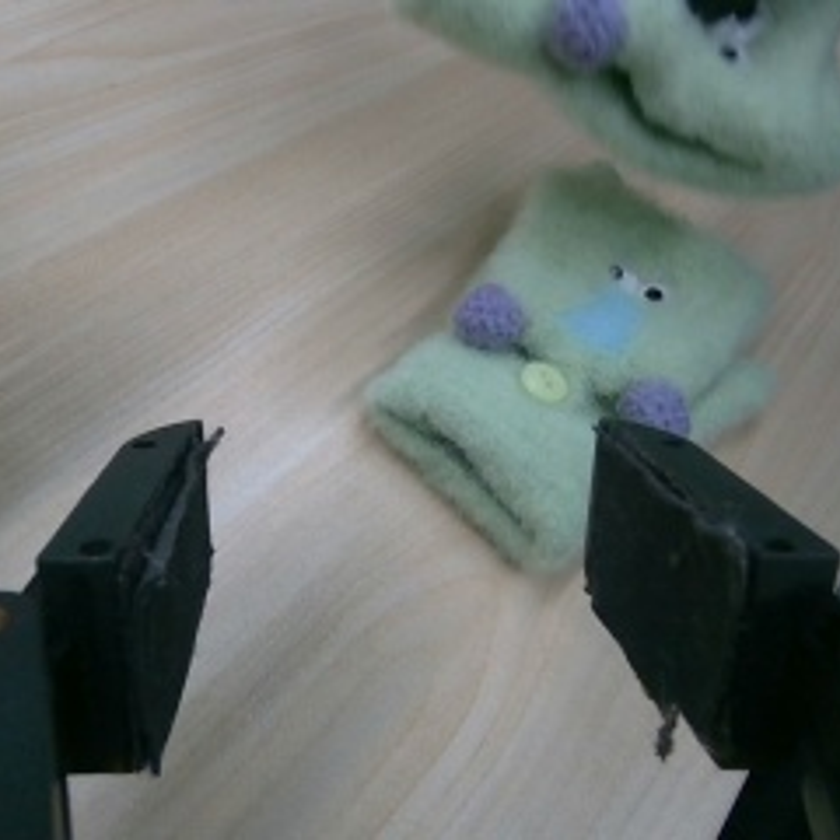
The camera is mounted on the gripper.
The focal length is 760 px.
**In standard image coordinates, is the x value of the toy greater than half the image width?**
yes

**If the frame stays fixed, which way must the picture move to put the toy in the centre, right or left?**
left

